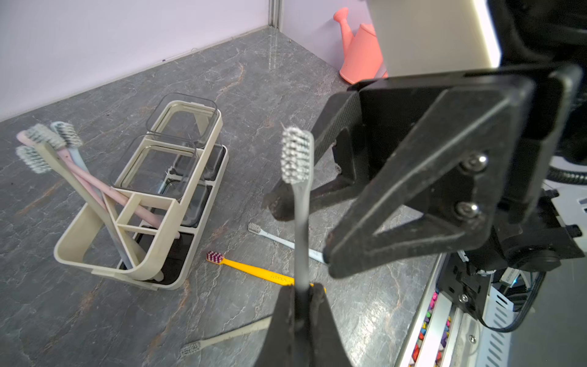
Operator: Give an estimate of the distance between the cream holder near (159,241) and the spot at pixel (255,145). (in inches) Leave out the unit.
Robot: 10.1
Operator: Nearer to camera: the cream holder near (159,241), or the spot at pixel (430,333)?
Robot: cream holder near (159,241)
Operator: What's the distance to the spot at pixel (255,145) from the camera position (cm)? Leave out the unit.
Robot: 41.9
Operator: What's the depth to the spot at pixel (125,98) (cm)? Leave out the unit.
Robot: 42.6
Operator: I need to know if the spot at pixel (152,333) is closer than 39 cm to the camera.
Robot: Yes
